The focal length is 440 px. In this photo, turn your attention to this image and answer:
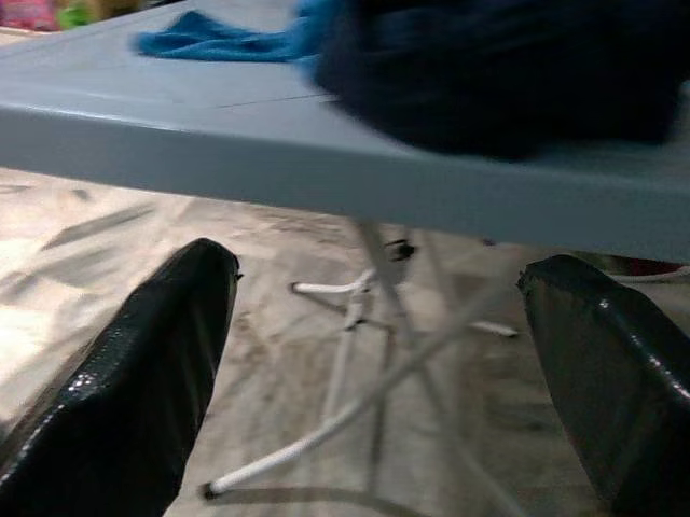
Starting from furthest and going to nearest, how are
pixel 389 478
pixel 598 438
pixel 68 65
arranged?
pixel 389 478 > pixel 68 65 > pixel 598 438

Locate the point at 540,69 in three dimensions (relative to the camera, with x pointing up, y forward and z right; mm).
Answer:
(77, 181, 81)

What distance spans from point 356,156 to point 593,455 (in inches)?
6.46

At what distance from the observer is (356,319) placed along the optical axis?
3.565 feet

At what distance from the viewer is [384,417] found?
0.89m

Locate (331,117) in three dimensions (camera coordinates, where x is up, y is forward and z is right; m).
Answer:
(0.076, 0.244, -0.008)

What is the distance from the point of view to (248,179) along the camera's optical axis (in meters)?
0.23

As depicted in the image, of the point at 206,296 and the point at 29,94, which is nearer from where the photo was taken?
the point at 206,296

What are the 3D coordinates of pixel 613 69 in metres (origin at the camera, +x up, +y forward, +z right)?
(0.081, 0.190, 0.118)

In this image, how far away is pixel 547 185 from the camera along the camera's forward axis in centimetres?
19.8

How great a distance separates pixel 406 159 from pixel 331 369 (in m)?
0.83

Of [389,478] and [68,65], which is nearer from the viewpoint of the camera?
[68,65]

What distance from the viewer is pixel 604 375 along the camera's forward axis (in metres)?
0.07

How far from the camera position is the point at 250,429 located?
0.86m

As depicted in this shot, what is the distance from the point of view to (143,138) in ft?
0.78

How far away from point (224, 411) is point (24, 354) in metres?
0.48

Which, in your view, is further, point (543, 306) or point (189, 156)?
point (189, 156)

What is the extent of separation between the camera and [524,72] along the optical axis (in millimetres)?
181

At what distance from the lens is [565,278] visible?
8.4cm

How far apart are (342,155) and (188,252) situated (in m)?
0.14

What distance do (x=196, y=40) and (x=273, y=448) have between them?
733 mm

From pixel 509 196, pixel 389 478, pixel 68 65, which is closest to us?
pixel 509 196

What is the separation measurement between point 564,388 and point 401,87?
0.511 feet
